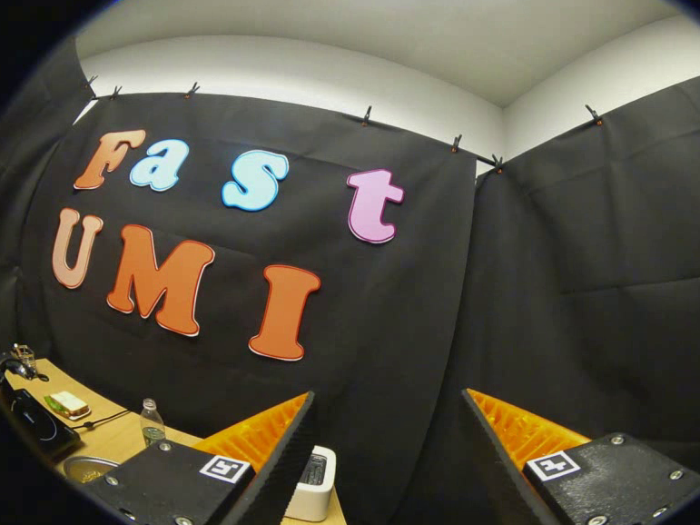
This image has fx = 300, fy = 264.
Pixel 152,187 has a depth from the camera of 759 millimetres.
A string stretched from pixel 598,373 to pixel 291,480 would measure 613 millimetres.
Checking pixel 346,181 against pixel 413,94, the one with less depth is pixel 346,181.
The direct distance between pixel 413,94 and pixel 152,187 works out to 1758 millimetres.
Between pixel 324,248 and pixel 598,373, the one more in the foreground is pixel 598,373.
